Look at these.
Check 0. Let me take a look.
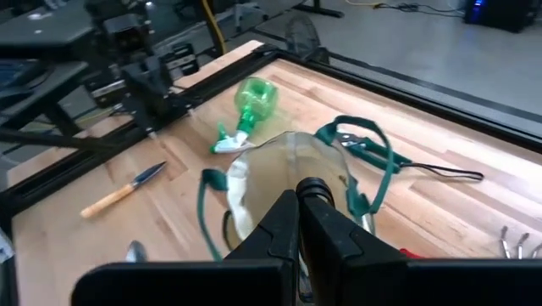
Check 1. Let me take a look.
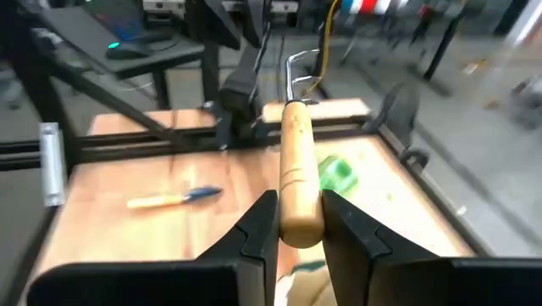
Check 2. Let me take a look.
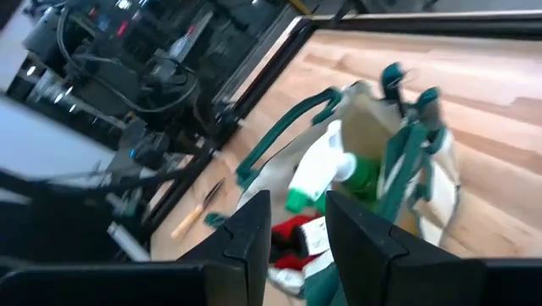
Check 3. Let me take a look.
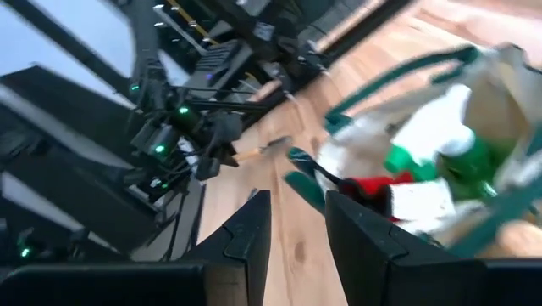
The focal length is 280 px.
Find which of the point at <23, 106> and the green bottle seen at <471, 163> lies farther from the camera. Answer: Looks like the point at <23, 106>.
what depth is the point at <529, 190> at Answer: Roughly 133 mm.
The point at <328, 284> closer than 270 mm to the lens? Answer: No
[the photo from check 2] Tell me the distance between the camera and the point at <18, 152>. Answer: Depth: 2823 mm.
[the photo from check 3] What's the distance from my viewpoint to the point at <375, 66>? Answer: Maybe 562 mm.
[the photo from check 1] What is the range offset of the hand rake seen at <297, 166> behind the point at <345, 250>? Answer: I'd say 39 mm.
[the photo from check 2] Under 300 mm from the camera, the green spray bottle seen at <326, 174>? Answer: Yes
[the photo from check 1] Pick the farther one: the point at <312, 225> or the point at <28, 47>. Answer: The point at <28, 47>, by depth.
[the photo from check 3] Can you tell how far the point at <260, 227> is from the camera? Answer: It's about 73 mm away.
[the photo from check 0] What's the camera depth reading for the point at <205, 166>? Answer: Its depth is about 551 mm.
